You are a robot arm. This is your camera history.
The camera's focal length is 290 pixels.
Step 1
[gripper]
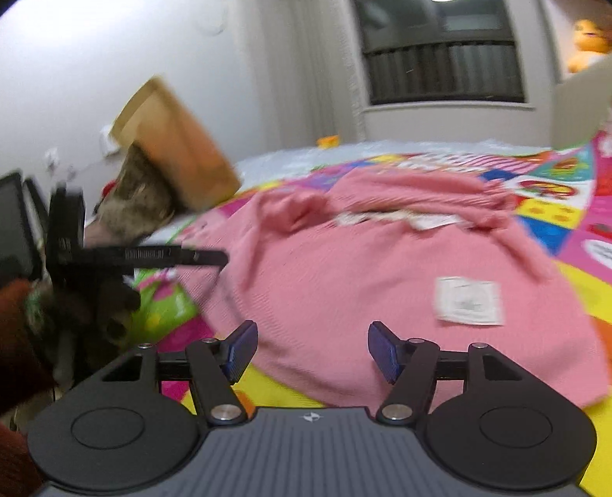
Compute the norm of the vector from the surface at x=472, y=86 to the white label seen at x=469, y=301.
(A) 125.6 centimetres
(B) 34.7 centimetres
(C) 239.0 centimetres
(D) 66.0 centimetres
C

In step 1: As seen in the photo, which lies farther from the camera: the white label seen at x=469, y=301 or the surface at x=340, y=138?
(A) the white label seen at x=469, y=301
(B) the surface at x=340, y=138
B

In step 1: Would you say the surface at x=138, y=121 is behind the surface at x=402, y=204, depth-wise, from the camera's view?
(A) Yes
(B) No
A

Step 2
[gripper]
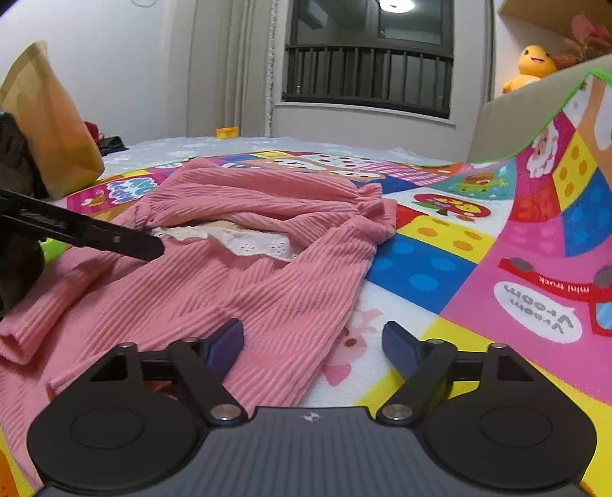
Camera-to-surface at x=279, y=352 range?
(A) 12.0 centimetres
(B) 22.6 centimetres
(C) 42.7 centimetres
A

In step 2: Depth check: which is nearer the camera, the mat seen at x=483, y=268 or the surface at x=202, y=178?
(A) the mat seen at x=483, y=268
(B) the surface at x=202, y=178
A

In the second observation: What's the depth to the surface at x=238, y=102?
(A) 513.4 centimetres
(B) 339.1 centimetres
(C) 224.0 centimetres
C

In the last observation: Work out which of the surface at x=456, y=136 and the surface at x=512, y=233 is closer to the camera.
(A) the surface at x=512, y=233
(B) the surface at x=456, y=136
A

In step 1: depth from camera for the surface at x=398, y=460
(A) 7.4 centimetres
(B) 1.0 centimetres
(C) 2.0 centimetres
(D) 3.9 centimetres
D

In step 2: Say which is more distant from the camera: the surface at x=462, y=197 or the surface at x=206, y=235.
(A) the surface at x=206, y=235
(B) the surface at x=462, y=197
B

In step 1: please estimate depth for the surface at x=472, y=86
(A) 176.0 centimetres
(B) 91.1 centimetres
A

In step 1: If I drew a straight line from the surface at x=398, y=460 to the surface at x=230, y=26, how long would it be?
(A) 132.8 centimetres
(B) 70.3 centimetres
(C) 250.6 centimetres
C

